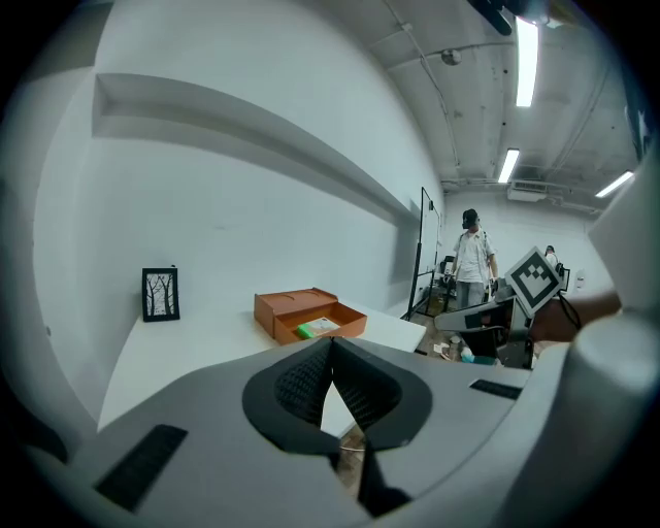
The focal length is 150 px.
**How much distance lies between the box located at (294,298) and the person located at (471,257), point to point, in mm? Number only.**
2240

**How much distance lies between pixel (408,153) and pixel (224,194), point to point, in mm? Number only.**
2122

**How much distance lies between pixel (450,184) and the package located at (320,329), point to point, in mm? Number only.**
5531

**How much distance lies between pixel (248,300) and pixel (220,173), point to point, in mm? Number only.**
589

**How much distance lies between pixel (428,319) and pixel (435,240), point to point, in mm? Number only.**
1491

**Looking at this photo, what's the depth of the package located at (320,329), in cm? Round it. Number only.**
44

